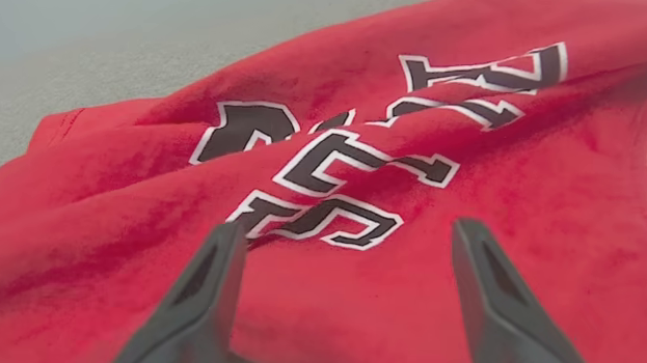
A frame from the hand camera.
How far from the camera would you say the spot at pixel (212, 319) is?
8.2 centimeters.

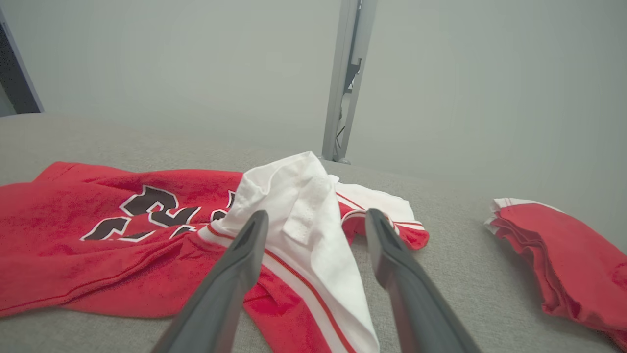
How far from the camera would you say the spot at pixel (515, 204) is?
26.7 centimeters.

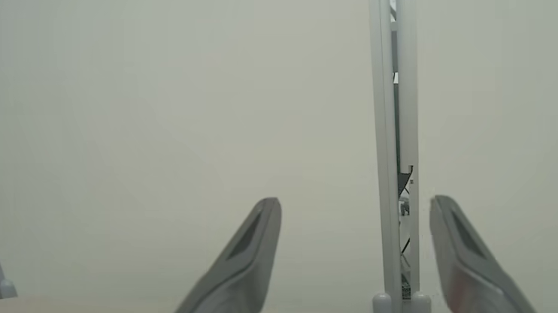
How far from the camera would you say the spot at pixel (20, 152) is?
93.8 centimeters.

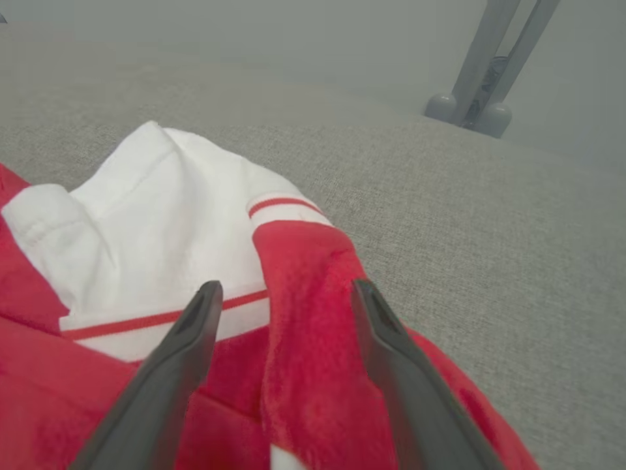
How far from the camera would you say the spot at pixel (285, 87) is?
27.7 centimeters.

